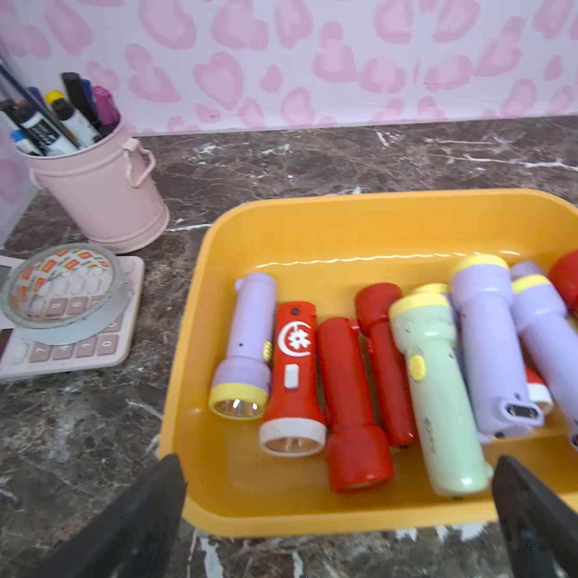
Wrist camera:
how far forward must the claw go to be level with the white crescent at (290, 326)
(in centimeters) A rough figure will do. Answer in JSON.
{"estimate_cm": 17}
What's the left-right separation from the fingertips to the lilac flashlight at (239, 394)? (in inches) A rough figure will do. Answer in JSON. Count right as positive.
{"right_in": -3}
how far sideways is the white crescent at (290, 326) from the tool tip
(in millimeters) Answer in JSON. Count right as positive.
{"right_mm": -39}
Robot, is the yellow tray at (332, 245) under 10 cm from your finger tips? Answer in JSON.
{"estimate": false}
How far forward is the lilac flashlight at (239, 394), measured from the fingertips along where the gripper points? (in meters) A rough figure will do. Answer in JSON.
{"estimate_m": 0.11}
